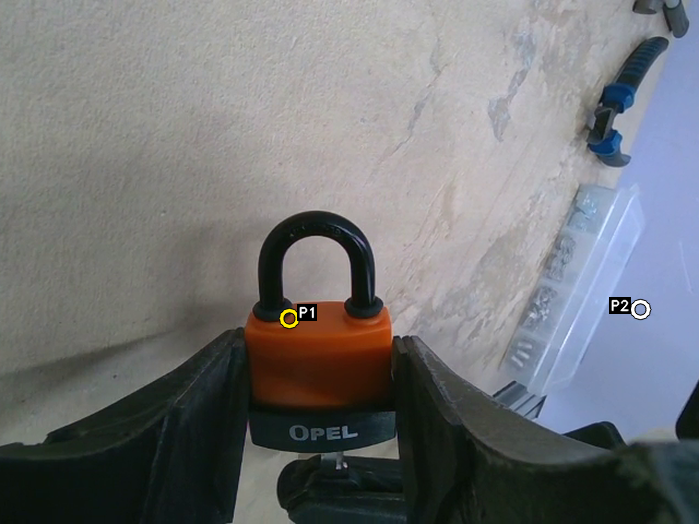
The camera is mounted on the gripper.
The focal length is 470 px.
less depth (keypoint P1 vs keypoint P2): Keypoint P1
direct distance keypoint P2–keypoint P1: 0.569 metres
